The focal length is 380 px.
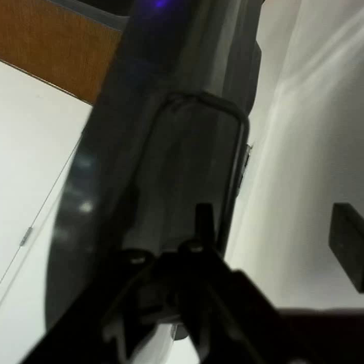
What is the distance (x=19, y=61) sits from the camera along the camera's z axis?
258.4 cm

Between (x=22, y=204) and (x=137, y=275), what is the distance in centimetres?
257.2

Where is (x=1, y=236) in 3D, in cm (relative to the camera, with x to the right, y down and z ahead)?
(-110.1, 33.8, 237.5)

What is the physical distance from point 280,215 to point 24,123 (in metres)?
2.36

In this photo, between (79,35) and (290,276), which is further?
(79,35)

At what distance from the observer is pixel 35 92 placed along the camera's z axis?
8.882 ft

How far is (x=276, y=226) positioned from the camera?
0.66 meters

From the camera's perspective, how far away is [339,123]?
60.2 centimetres

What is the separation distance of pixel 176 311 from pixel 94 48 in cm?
229.4

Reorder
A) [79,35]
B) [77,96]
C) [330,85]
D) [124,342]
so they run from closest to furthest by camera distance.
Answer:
[124,342] → [330,85] → [79,35] → [77,96]

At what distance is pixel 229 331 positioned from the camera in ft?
0.27

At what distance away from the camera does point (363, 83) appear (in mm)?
579

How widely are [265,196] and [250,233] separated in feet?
0.27

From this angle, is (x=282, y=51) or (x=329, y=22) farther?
(x=282, y=51)

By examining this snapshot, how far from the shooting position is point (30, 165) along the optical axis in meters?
2.55

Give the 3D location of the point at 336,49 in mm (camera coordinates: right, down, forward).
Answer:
(303, -260, 727)

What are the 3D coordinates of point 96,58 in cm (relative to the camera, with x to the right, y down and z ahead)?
(-50.5, -73.4, 228.3)

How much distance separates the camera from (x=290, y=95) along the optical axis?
850mm

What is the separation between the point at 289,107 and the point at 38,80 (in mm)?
2377

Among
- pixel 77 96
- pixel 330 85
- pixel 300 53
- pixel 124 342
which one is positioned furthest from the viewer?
pixel 77 96

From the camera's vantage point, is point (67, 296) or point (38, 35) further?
point (38, 35)

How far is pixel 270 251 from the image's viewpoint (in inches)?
25.08

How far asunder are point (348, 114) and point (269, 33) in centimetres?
71.5
